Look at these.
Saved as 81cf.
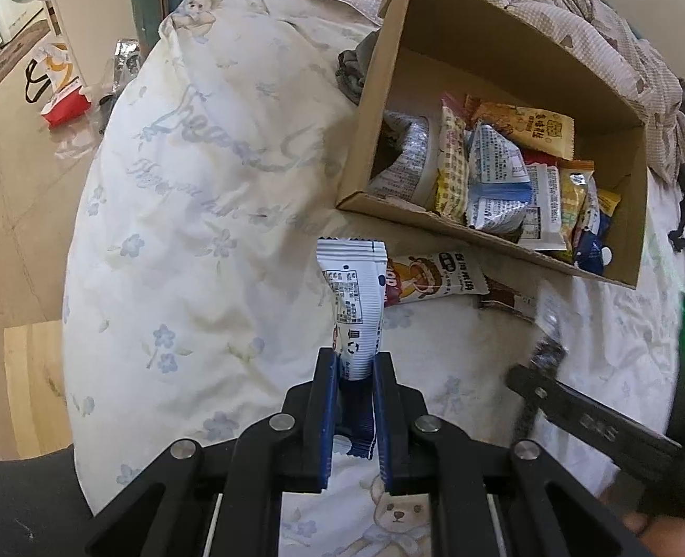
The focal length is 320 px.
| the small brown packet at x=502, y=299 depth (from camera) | 250 mm |
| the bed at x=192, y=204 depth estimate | 223 mm |
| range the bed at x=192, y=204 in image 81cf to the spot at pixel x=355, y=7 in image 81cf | 385 mm |
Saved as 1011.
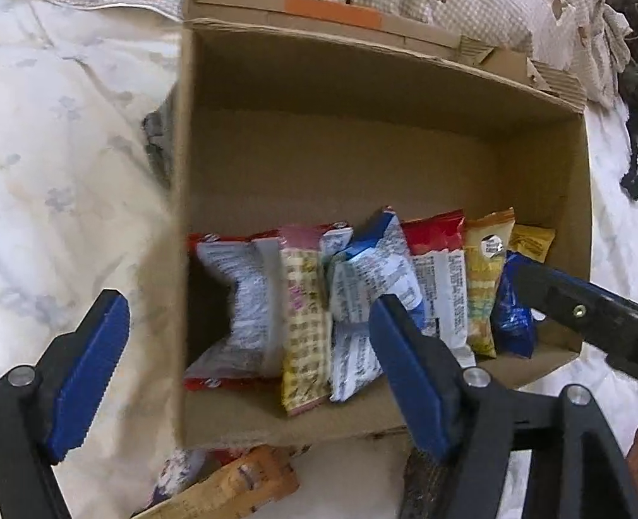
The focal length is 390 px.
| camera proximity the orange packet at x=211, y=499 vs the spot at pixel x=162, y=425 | The orange packet at x=211, y=499 |
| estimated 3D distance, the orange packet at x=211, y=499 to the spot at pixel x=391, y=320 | 157 mm |
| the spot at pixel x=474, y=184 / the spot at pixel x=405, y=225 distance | 108 mm |
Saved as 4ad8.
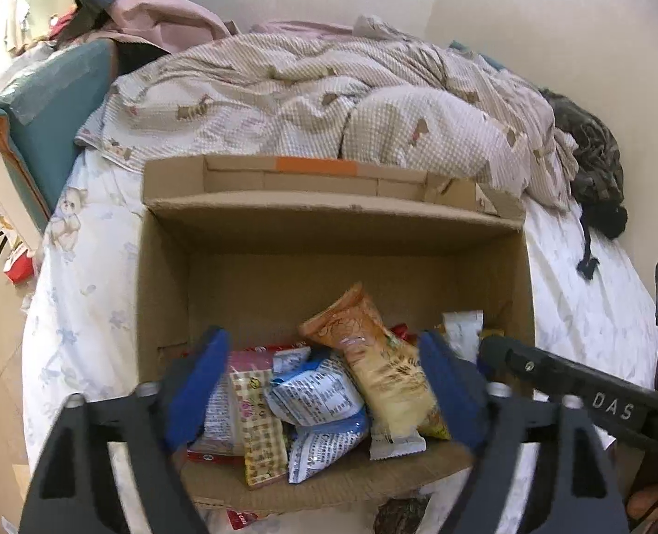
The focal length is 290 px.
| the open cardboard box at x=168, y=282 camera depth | 172 mm |
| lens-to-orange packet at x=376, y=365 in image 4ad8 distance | 185 mm |
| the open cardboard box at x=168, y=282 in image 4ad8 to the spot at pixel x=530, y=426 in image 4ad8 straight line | 205 mm |
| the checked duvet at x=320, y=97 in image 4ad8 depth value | 411 mm |
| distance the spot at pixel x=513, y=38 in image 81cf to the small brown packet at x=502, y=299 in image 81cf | 227 mm |
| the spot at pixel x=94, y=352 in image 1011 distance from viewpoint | 81 mm |
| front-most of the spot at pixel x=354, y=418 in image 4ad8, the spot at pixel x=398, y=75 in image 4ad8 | The spot at pixel x=354, y=418 in image 4ad8 |
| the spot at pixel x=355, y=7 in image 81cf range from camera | 350 mm |
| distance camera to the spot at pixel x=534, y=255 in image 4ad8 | 403 mm |
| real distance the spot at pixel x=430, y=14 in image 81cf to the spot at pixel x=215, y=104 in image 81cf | 206 mm |
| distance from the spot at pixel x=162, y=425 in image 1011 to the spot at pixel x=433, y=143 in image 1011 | 281 mm |
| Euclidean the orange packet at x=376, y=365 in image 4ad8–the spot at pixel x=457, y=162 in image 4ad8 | 318 mm |
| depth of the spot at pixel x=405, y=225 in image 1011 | 249 mm |
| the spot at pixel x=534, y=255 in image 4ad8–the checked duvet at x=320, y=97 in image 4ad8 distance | 453 mm |
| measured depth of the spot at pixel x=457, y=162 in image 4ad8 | 361 mm |
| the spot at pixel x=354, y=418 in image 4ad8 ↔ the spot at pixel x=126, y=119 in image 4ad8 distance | 612 mm |
